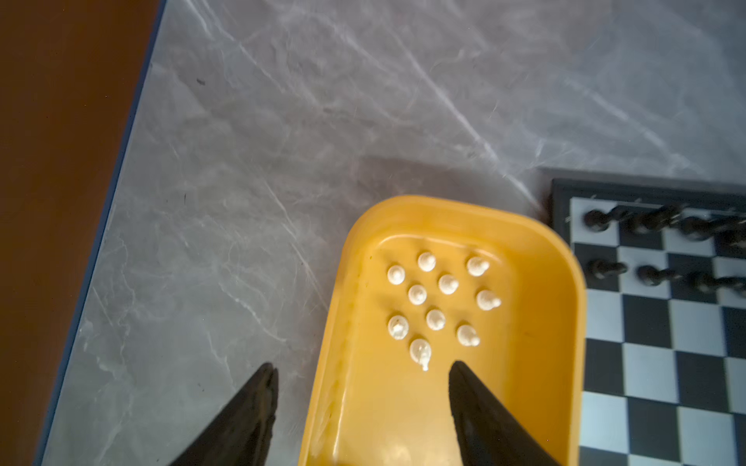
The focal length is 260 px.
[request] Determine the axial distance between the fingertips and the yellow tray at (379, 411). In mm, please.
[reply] approximately 71 mm
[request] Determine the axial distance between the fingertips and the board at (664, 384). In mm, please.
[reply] approximately 62 mm
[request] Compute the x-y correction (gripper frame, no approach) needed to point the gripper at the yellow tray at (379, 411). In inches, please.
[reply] right: 0.6 in, then down: 5.6 in
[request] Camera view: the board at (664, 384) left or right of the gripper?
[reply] right
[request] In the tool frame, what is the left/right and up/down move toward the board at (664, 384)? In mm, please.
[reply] right: 228 mm, then down: 98 mm
